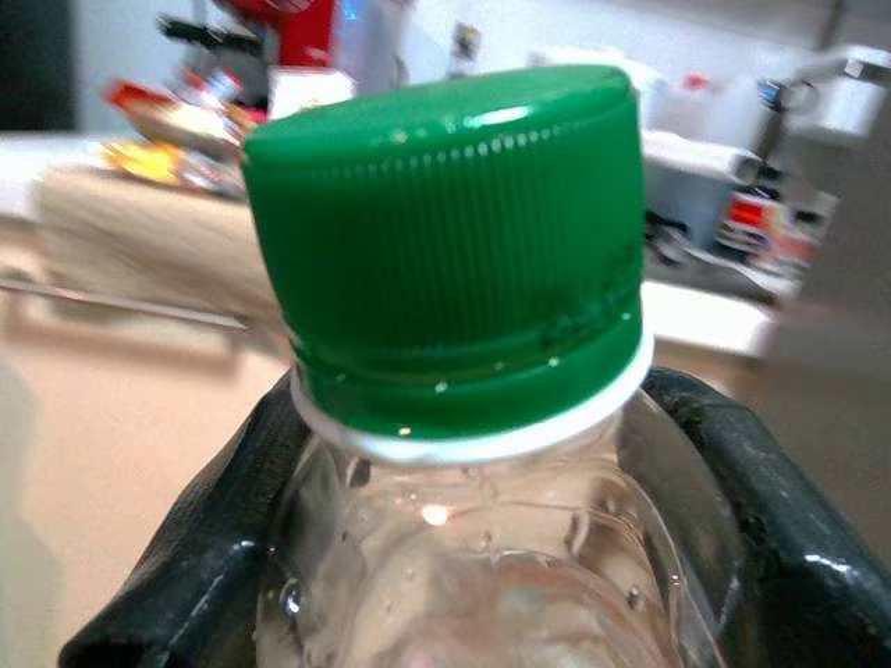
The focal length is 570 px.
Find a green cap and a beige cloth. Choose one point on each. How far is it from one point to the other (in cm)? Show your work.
Green cap: at (450, 226), depth: about 6.7 cm
Beige cloth: at (125, 237), depth: about 42.6 cm
Gap in the image plane: about 25.0 cm
Depth gap = 42.6 - 6.7 = 35.9 cm
Total distance = sqrt(gap in the image plane^2 + depth gap^2) = sqrt(25.0^2 + 35.9^2) = 43.7 cm
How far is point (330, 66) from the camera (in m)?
0.737
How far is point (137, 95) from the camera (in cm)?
44.8
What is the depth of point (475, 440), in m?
0.063
